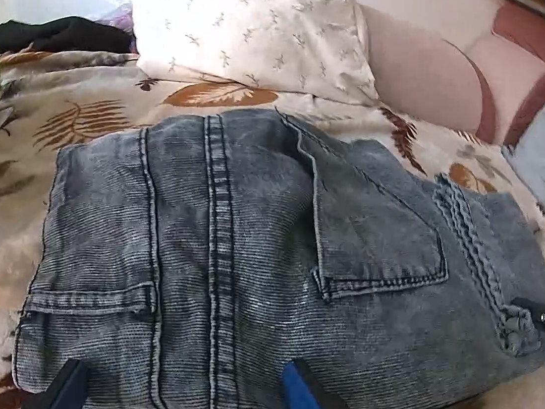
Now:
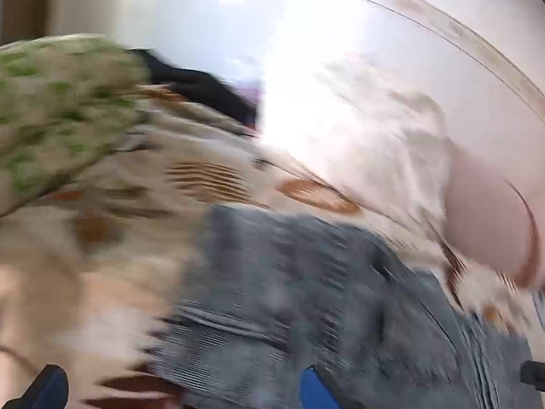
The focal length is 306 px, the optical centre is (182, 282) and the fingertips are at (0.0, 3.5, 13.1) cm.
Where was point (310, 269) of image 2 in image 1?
[180, 187]
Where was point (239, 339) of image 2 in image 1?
[96, 322]
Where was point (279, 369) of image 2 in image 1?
[150, 348]
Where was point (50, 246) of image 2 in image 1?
out of view
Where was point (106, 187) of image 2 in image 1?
out of view
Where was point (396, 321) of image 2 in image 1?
[329, 217]
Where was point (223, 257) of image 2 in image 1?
[67, 210]
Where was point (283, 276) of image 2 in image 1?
[143, 210]
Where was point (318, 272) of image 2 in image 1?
[192, 186]
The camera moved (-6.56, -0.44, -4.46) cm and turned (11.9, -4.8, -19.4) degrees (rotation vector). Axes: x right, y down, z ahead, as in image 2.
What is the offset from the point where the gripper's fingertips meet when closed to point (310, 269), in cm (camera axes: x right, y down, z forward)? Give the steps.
In image 1: (180, 187)
Lens distortion: too large to triangulate
Estimated depth ≈ 19.1 cm
Right of the camera ≈ 8.6 cm
Down from the camera ≈ -0.8 cm
From the fingertips = (right, down, depth) − fingertips = (8.6, -0.8, 19.1) − (0.0, 3.5, 13.1) = (8.6, -4.3, 6.0) cm
If I closed now, would that point be between the fingertips? no
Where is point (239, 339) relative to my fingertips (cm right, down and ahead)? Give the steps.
In image 1: (96, 322)
Lens distortion: small
With the camera's turn undone = (96, 322) rotated by (-11.9, 4.8, 19.4) degrees = (101, 359)
Shift in x = 101 − 239 = -138 px
Pixels from centre = 101 − 182 = -81 px
Depth = (focal length × move right − pixels from centre × move ahead) ÷ shift = (306 × (-6.56) − (-81) × (-4.46)) ÷ (-138) = (-2007.36 − 361.26) ÷ (-138) = -2368.62 ÷ (-138) = 17.2 cm
Right of the camera = (x − centre x) × depth ÷ focal length = (239 − 182) × 17.2 ÷ 306 = 3.2 cm
Down from the camera = (y − centre y) × depth ÷ focal length = (339 − 282) × 17.2 ÷ 306 = 3.2 cm
From the fingertips = (right, down, depth) − fingertips = (3.2, 3.2, 17.2) − (0.0, 3.5, 13.1) = (3.2, -0.3, 4.1) cm
If I closed now, would that point be between the fingertips? no
